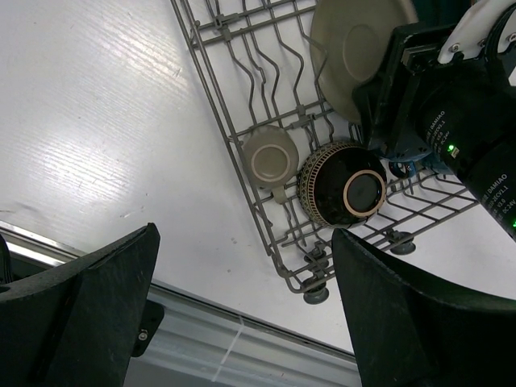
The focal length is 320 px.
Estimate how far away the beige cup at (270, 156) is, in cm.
34.6
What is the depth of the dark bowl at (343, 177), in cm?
36.4
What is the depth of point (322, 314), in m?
0.460
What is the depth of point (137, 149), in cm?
34.2
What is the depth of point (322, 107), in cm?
38.6
